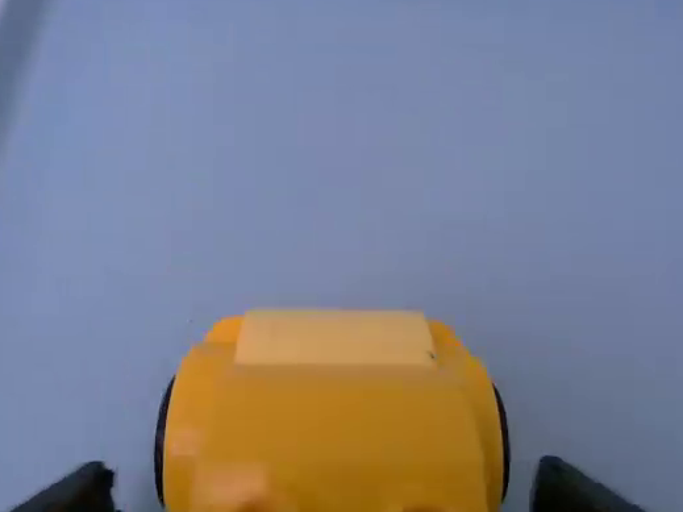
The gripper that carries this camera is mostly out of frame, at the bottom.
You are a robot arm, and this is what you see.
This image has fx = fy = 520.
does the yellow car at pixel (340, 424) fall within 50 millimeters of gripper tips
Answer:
yes
